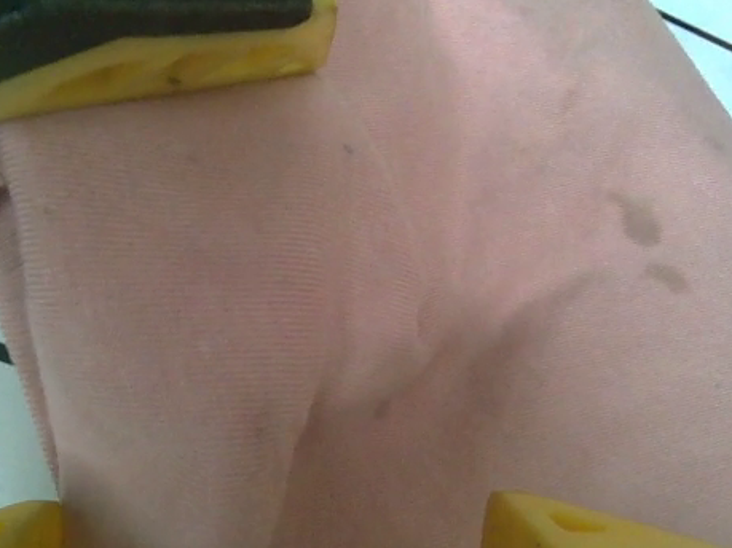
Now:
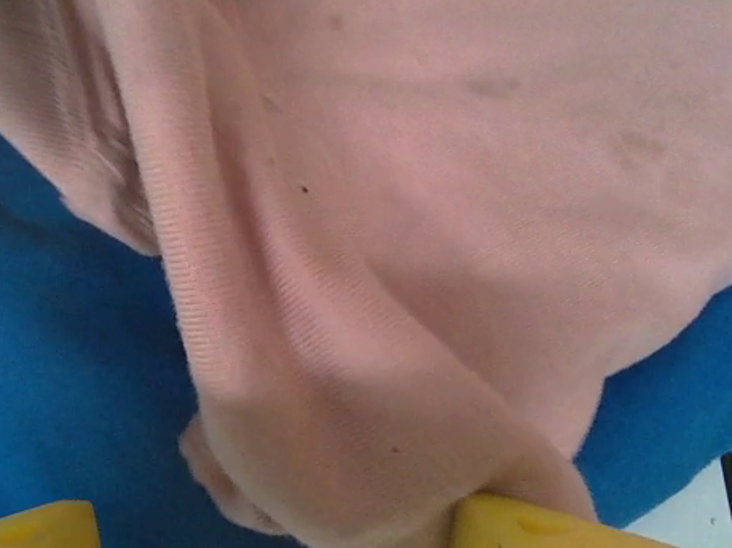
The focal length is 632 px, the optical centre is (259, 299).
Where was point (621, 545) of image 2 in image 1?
on the gripper
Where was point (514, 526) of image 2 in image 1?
on the gripper
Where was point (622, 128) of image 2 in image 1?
out of view
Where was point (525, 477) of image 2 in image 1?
moved
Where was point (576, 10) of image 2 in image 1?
out of view
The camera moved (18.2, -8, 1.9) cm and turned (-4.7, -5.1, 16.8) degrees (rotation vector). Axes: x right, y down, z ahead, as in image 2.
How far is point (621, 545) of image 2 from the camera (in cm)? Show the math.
Match in image 1: it moves with the camera, so can't triangulate
Estimated depth ≈ 7.2 cm
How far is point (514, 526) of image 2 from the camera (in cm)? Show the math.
Match in image 1: it moves with the camera, so can't triangulate
Estimated depth ≈ 7.8 cm
